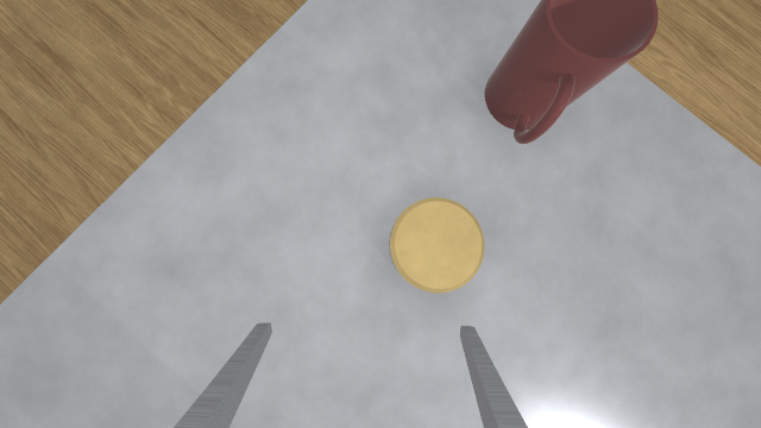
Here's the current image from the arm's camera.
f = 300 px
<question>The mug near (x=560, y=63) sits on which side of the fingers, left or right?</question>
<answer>right</answer>
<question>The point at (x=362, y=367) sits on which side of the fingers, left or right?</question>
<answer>left</answer>
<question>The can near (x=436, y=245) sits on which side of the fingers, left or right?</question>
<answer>right</answer>
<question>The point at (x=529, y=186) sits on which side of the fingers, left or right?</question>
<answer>right</answer>
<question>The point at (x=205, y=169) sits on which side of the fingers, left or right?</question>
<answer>left</answer>
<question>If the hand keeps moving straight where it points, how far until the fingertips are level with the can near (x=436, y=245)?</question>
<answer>14.2 cm</answer>
